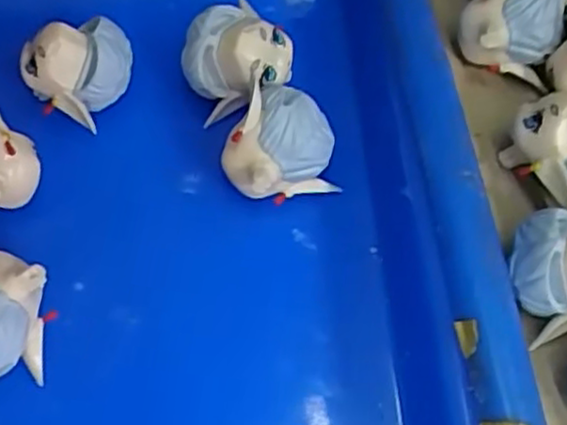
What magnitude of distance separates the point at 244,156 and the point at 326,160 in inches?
0.82

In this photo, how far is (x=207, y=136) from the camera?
0.196m

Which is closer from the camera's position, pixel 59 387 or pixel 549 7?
pixel 59 387

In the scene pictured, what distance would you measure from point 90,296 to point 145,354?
0.020 m

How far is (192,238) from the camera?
0.607ft

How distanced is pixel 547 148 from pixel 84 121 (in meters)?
0.118

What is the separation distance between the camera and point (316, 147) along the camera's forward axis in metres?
0.175

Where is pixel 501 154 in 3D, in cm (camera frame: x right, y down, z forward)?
(5.7, -1.5, 19.1)

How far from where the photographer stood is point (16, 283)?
0.520 ft

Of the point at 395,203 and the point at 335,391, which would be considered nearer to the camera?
the point at 335,391

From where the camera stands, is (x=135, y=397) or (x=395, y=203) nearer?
(x=135, y=397)

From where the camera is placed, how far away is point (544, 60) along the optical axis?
0.196 metres

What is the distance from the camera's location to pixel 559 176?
17.5cm

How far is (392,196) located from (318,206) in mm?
20

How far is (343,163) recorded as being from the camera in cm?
18.5

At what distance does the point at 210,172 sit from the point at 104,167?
29 millimetres

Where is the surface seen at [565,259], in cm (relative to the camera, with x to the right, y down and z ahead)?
(6.1, 1.0, 15.8)

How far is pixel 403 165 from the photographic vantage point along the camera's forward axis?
7.55 inches

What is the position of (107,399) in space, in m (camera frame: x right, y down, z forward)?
(-0.041, 0.043, 0.168)

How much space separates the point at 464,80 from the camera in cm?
20.1

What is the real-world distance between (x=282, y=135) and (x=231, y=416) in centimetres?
6.7
